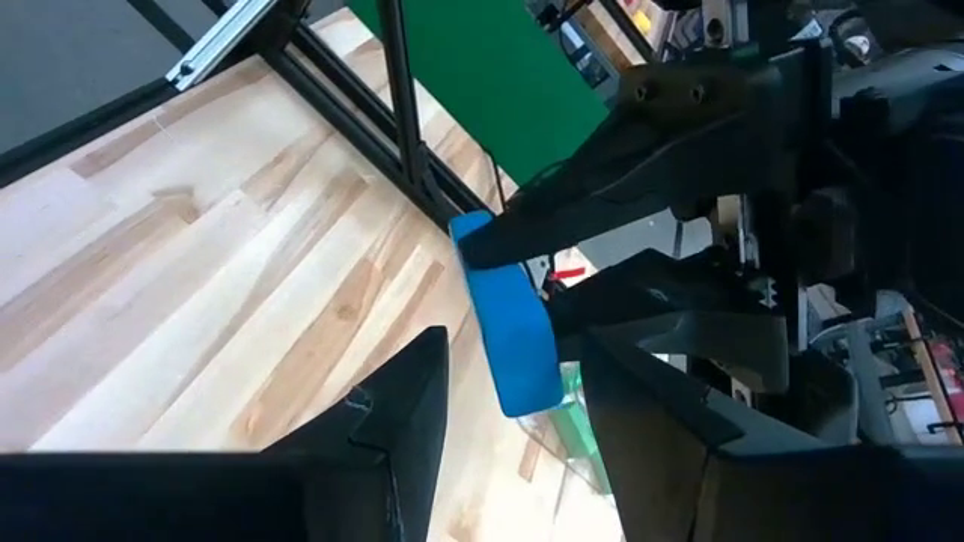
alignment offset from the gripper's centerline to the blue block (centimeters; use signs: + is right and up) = (0, 1)
